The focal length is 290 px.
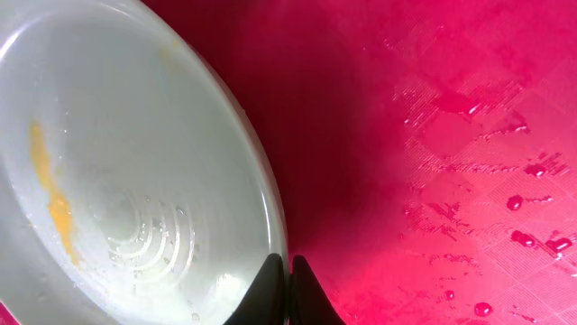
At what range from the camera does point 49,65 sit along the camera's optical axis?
0.121 metres

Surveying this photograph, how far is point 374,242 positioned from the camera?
0.095m

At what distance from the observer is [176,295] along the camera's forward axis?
13.4 cm

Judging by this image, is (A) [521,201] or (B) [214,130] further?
(B) [214,130]

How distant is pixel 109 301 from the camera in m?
0.154

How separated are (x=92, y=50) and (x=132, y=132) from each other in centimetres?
3.4

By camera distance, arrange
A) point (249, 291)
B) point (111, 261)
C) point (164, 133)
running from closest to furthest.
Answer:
point (249, 291) < point (164, 133) < point (111, 261)

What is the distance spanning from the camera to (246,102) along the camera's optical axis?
9.8cm

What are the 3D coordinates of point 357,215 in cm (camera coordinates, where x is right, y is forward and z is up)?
(2.3, 9.4, -1.7)

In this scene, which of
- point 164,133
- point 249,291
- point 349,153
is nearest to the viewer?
point 249,291

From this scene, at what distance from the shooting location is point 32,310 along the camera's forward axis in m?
0.153

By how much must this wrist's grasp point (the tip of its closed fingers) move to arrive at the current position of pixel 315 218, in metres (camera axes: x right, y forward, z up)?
(0.011, 0.006, 0.015)

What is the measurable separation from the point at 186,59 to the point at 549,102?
104 millimetres

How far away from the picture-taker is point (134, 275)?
0.142m

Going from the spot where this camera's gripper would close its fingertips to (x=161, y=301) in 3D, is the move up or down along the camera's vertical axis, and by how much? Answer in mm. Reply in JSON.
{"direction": "down", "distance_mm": 32}

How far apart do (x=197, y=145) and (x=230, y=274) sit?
0.053 m

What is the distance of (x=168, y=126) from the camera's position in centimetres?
11.0

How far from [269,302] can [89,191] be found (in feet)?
0.385

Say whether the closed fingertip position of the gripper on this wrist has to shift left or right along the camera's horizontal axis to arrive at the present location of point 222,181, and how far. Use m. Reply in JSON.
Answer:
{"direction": "left", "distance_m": 0.023}

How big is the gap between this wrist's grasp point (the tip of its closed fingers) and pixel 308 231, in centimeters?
1.5

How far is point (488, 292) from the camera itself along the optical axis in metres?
0.086

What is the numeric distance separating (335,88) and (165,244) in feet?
0.323

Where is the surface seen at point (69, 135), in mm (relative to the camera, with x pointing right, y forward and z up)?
(-97, 131, 12)

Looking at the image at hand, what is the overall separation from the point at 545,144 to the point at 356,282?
2.66 inches

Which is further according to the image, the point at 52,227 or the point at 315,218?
the point at 52,227

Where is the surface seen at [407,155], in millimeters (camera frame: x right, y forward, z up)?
(35, 84, 2)

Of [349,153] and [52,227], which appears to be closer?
[349,153]
